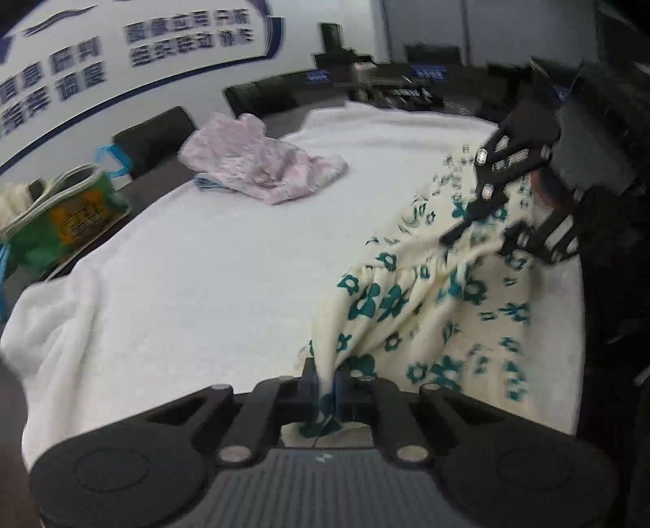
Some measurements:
Prompt: Do you think the surface at (x=292, y=164) or the surface at (x=224, y=302) is closer to the camera? Reply in plain English.
Response: The nearer one is the surface at (x=224, y=302).

Prompt: Where along the depth axis is the surface at (x=307, y=71), counting from the camera (millimetres)? Reply in plain English.
Response: Around 2576 millimeters.

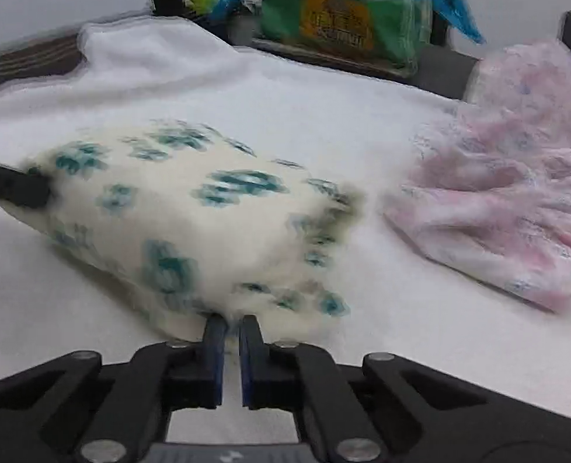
Prompt: Do you think the surface at (x=263, y=7) or the surface at (x=327, y=418) is closer to the camera? Reply in plain English.
Response: The nearer one is the surface at (x=327, y=418).

Prompt: Where along the depth axis is the surface at (x=183, y=423), counting from the camera (millimetres)? Reply in plain English.
Response: Around 172 millimeters.

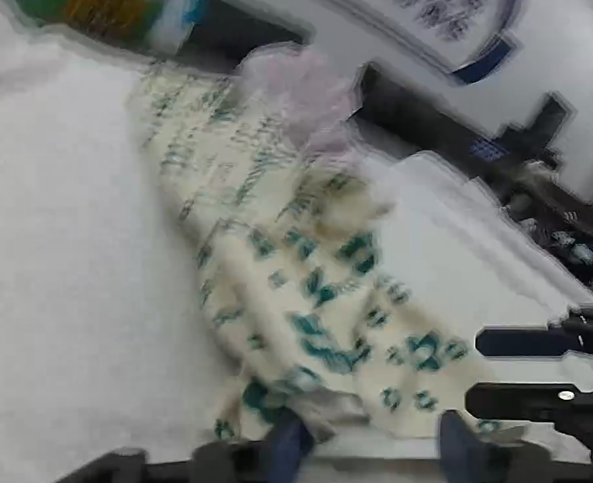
Prompt: Do you think the surface at (x=480, y=8) or the surface at (x=527, y=248) is closer to the camera? Reply in plain English.
Response: The nearer one is the surface at (x=527, y=248).

Prompt: Where along the depth axis is the surface at (x=2, y=256), counting from the camera (millimetres)? Reply in plain English.
Response: Around 211 millimeters.

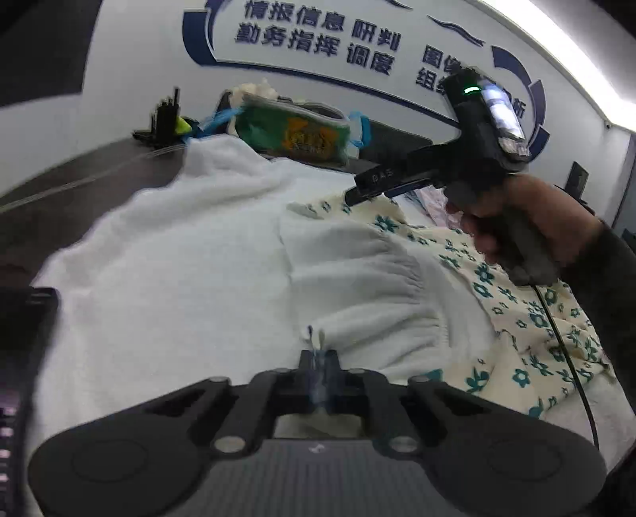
Prompt: Do you think the surface at (x=109, y=129) or the surface at (x=257, y=335) is closer to the camera? Reply in plain English.
Response: The nearer one is the surface at (x=257, y=335).

Prompt: Where along the depth axis is the surface at (x=485, y=340), counting from the camera (millimetres)? Reply in plain English.
Response: Around 231 millimeters.

